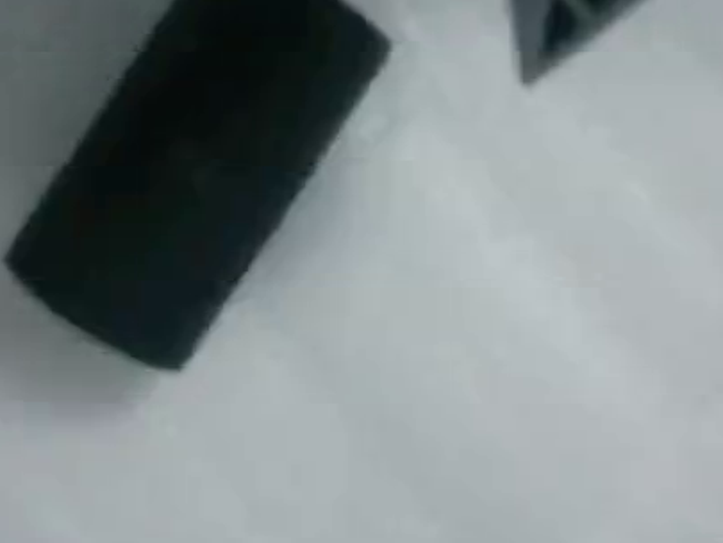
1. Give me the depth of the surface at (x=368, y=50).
about 13.4 centimeters
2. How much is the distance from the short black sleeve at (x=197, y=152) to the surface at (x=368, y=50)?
about 3.3 centimeters
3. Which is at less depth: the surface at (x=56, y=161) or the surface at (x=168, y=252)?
the surface at (x=168, y=252)
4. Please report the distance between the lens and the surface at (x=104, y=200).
about 13.2 centimeters
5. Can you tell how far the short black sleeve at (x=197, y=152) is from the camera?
about 13.0 centimeters
